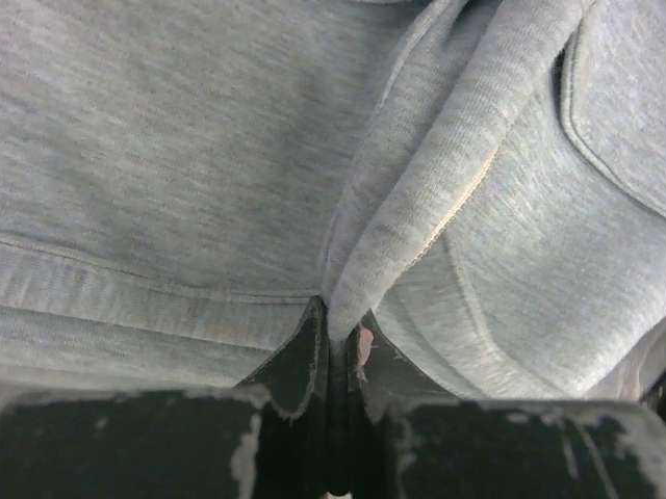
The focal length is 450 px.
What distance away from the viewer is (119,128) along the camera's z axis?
0.136 meters

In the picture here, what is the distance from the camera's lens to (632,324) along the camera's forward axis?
200mm

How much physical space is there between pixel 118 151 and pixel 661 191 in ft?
0.753

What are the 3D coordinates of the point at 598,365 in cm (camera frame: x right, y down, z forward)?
(11.9, 5.2, 19.7)

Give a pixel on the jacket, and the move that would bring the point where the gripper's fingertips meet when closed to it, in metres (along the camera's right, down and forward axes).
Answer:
(158,156), offset (-0.057, -0.048, -0.007)

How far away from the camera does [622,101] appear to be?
0.631 feet

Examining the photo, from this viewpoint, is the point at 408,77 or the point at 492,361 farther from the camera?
the point at 492,361

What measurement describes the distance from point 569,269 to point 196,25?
6.93 inches

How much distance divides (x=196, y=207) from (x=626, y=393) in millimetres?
279

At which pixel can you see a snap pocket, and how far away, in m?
[658, 125], 0.201 m

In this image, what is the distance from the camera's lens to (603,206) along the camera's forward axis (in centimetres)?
19.9

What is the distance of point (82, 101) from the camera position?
131mm

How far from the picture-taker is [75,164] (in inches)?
5.29

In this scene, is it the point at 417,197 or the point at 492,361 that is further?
the point at 492,361

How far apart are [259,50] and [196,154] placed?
0.129 ft

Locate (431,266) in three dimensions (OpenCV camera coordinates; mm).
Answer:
(39, 7, 175)

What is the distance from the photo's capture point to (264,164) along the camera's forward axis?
154 mm

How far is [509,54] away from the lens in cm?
12.7
